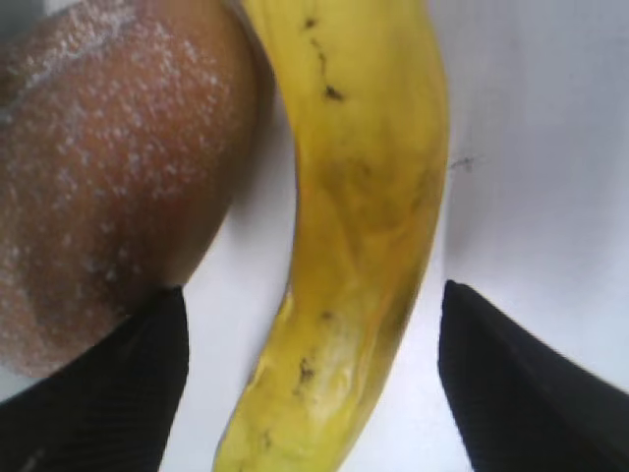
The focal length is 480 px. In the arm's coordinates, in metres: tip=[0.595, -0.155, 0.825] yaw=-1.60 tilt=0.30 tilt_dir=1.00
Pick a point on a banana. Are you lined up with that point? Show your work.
Banana: pixel (344, 226)
Where the gripper would land: (312, 319)
Gap right in the image ≈ 0.008 m
Gap up in the image ≈ 0.026 m
Image right, in the arm's axes = (cos(yaw), sin(yaw)) = (cos(-1.60), sin(-1.60)) = (-0.029, -1.000)
Image up, in the arm's axes = (-sin(yaw), cos(yaw)) = (1.000, -0.029)
Move = gap right * image right + gap up * image up = 0.008 * (-0.029, -1.000) + 0.026 * (1.000, -0.029) = (0.026, -0.009) m
Goal = tip + move = (0.595, -0.155) + (0.026, -0.009) = (0.621, -0.164) m
Distance to move = sqrt(0.026^2 + (-0.009)^2) = 0.028 m
Lined up (within 0.02 m)? 0.028 >= 0.02, so no
